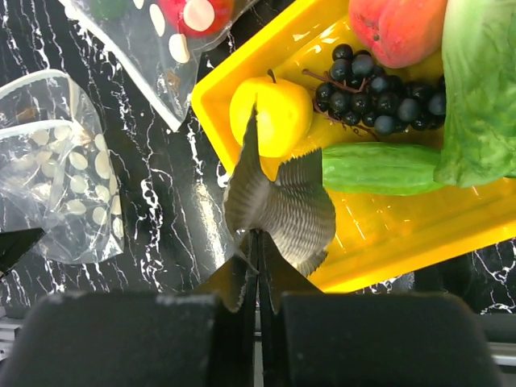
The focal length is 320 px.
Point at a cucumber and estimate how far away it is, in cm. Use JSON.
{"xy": [379, 168], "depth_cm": 27.0}
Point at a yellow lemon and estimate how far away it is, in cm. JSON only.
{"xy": [274, 113], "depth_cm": 27.4}
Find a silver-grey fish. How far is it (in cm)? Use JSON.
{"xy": [282, 205], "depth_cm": 15.0}
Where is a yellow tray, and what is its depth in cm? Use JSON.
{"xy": [451, 234], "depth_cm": 26.3}
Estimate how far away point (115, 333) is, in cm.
3.1
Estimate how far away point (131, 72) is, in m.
0.391
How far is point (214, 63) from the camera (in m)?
0.367
